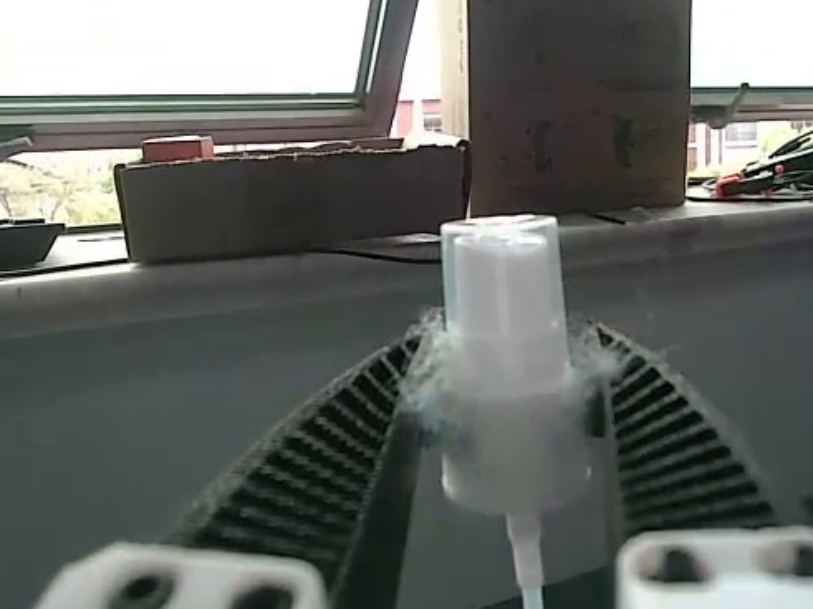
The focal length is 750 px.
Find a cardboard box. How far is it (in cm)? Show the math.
Position in the image: (563, 50)
Edge pixels: (442, 83), (689, 83)
Size in pixels = 689 − 442 = 247 px
Actual size ≈ 19.2 cm
Depth = focal length × actual size ÷ size in pixels = 750 × 19.2 ÷ 247 = 58.3 cm
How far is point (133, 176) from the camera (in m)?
0.38
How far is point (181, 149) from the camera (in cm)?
42.1
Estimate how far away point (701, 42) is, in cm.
109.0
